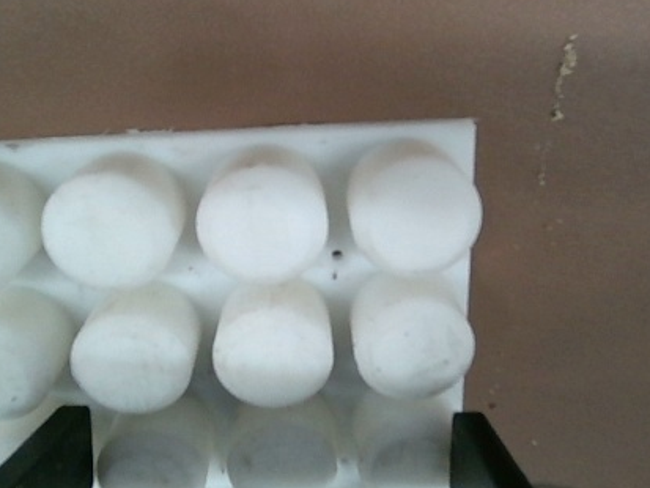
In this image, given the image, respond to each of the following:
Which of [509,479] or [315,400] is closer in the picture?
[509,479]

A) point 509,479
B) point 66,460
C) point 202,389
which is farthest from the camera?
point 202,389

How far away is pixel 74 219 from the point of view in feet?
0.400

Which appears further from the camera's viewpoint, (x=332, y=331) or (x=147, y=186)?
(x=332, y=331)

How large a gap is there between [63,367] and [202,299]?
3.8cm

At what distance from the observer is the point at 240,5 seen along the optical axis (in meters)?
0.126

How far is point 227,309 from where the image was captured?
144 mm

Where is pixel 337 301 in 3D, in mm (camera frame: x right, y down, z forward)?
(3, 14, 154)

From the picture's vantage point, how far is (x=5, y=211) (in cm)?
12.5

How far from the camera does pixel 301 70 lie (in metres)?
0.133

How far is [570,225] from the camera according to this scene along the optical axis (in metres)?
0.151

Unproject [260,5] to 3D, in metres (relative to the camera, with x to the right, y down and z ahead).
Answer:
(-0.014, -0.051, 0.126)

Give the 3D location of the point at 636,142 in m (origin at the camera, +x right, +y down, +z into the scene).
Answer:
(0.074, -0.024, 0.143)

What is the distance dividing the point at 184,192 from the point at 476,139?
6.8 cm

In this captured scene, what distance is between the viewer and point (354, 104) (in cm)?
13.7

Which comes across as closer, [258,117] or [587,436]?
[258,117]

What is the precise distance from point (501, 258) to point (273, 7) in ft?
0.271

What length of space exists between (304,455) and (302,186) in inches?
2.65

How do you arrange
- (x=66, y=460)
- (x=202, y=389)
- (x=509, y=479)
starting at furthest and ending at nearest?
1. (x=202, y=389)
2. (x=66, y=460)
3. (x=509, y=479)

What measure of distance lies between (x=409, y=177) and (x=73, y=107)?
0.077 metres

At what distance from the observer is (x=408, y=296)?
13.8 centimetres

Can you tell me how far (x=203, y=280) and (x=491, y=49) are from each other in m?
0.086

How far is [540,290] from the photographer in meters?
0.159
